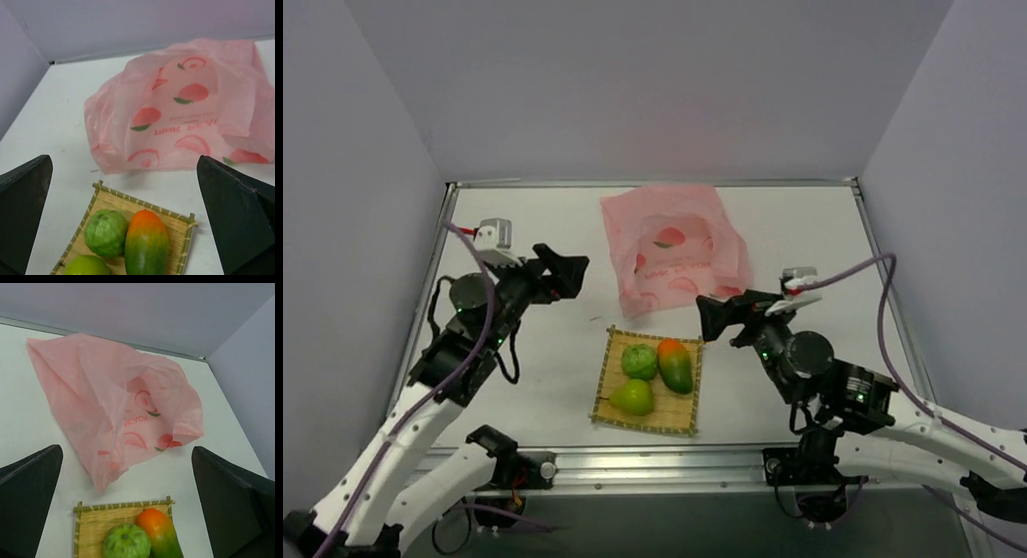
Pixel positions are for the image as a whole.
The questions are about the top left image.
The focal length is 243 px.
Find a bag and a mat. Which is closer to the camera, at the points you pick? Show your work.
Bag: at (193, 115), depth: about 52.5 cm
Mat: at (174, 219), depth: about 40.2 cm
Comparison: 40.2 < 52.5
Closer: mat
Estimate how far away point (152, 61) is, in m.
0.46
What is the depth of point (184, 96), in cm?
56.1
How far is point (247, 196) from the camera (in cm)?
8.9
